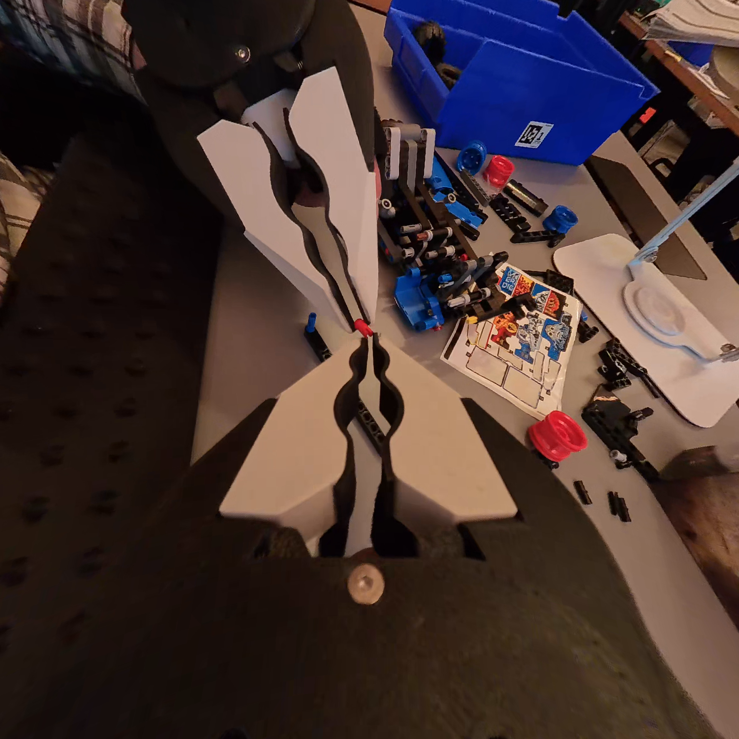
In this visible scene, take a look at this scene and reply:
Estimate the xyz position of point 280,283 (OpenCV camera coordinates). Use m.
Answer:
(-0.067, -0.065, 0.233)

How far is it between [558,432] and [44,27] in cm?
43.5

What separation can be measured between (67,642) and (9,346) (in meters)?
0.13

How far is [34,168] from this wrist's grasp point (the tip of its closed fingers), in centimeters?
37.7

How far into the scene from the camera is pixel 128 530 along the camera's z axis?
5.20 inches

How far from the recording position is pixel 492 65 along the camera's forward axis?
1.015 feet

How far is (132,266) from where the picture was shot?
0.18 m

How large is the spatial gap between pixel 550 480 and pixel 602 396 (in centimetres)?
25.5

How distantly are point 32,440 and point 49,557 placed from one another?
5.0cm

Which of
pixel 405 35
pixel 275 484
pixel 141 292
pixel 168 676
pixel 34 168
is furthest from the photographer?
pixel 405 35

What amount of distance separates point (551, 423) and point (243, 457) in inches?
8.18

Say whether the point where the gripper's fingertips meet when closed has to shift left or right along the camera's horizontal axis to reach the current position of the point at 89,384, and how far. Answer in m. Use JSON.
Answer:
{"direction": "left", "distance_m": 0.137}

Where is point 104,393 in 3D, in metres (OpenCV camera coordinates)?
(-0.130, 0.012, 0.151)

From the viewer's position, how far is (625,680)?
1.59 inches

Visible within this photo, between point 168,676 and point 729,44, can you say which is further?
point 729,44

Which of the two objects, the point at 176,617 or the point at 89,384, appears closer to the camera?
the point at 176,617

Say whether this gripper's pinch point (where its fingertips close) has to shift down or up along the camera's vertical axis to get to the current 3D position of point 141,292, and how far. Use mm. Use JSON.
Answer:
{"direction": "up", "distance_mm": 30}

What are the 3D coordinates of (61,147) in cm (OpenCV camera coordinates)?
(-27.8, -20.1, 28.0)

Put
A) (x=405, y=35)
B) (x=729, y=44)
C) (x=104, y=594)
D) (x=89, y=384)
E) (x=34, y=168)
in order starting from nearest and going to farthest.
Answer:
(x=104, y=594) → (x=89, y=384) → (x=729, y=44) → (x=34, y=168) → (x=405, y=35)

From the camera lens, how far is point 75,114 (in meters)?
0.24

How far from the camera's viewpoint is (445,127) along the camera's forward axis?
1.182 ft

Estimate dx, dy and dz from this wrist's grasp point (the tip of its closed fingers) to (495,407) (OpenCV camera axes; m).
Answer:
(0.096, 0.044, 0.084)

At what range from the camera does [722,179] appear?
27.3 cm

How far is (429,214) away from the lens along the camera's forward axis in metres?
0.24

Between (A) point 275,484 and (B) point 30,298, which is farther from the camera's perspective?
(B) point 30,298

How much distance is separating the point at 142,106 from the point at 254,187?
0.21m

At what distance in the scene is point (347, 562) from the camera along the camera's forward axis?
52mm
